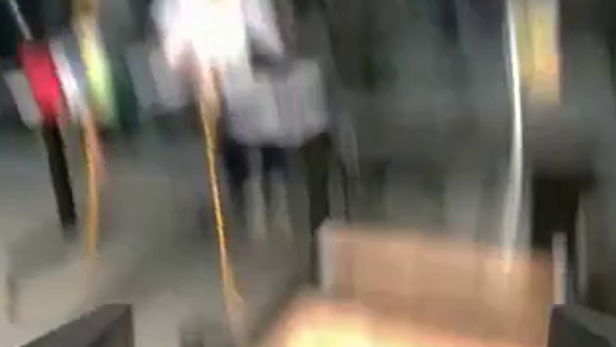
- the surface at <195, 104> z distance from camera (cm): 243
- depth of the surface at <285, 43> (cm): 251
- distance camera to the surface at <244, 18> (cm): 250
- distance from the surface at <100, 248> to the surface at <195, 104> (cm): 105
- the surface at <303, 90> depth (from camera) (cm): 236
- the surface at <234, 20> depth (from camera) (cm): 250
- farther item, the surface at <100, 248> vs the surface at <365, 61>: surface at <100, 248>
